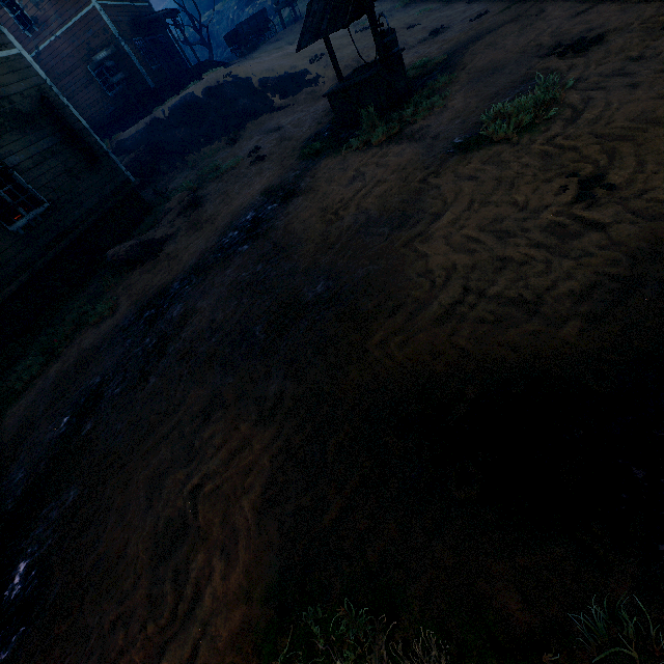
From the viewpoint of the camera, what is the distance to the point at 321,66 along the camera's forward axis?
1370 cm

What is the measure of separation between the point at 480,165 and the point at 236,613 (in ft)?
16.0

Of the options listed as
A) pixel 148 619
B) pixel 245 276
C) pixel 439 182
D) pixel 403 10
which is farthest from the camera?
pixel 403 10

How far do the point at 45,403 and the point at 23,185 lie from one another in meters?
7.19

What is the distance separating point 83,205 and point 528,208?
475 inches

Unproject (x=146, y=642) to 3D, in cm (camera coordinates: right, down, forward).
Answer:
(-119, 200, 213)

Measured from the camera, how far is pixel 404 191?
453 cm

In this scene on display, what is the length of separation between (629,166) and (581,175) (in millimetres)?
344

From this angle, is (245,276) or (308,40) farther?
(308,40)

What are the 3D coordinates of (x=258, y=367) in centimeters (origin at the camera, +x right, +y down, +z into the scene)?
(-77, 38, 350)

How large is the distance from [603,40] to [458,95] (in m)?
2.06

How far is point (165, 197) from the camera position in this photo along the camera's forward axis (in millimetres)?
12383

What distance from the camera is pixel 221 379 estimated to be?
3670mm

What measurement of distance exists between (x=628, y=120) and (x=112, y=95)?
86.4ft

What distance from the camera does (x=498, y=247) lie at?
299 centimetres

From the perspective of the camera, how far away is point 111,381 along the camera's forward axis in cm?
477

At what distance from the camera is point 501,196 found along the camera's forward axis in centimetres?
346

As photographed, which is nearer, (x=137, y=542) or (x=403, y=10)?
(x=137, y=542)

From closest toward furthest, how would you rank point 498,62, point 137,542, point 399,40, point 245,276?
1. point 137,542
2. point 245,276
3. point 498,62
4. point 399,40

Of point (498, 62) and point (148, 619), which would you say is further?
point (498, 62)

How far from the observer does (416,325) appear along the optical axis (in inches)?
110

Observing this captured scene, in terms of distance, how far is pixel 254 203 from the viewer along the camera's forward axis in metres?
7.41

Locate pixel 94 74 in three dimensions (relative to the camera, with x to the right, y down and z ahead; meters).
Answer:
(-13.88, -15.09, 19.44)
